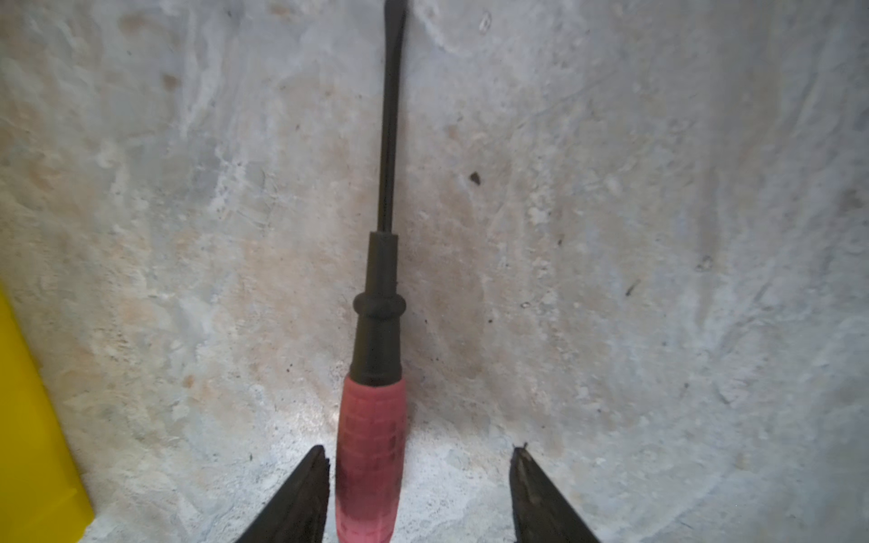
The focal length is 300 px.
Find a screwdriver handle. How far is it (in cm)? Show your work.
Location: (372, 423)
Opposite edges: (336, 458), (403, 463)
Apparent size = sqrt((403 - 336)**2 + (463 - 458)**2) = 67 px
Real size ~ 2.1 cm
Distance = focal length * real size / apparent size = 300 * 2.1 / 67 = 9.4 cm
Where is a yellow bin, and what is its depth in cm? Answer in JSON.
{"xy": [64, 513], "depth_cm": 11.4}
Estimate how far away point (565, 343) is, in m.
0.102
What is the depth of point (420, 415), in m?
0.110
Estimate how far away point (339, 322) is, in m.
0.105
